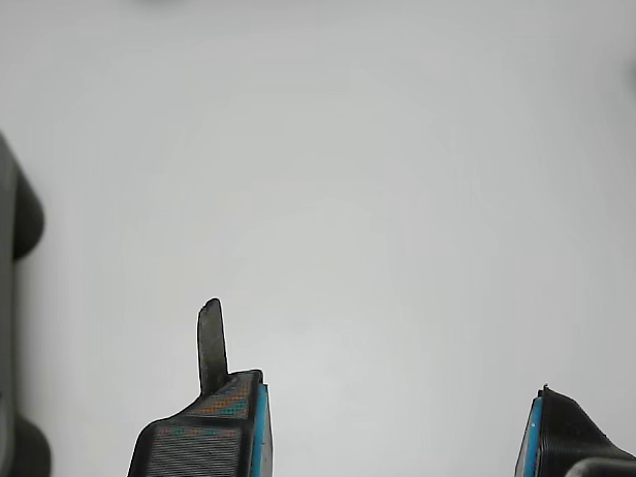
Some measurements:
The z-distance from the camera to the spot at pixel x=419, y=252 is 32.2 cm.
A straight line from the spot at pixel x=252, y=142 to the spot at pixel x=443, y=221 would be 10.0 cm long.
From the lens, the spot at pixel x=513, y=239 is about 32.6 cm away.
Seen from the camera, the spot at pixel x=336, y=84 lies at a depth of 36.8 cm.
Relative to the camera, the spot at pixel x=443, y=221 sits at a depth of 33.0 cm.
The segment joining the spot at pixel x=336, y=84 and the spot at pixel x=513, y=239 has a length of 12.3 cm.
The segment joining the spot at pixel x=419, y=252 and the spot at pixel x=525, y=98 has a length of 11.6 cm.
